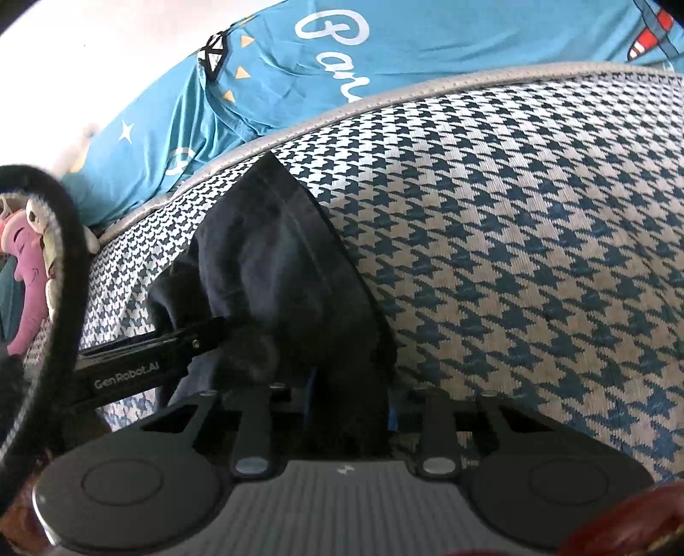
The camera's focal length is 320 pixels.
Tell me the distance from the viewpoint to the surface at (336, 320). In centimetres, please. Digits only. 15.3
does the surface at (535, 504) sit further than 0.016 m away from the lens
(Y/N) Y
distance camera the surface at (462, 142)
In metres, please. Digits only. 0.229
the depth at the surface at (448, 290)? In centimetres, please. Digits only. 17.8
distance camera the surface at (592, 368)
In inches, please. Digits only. 4.7
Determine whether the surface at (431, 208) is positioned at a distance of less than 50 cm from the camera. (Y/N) Y
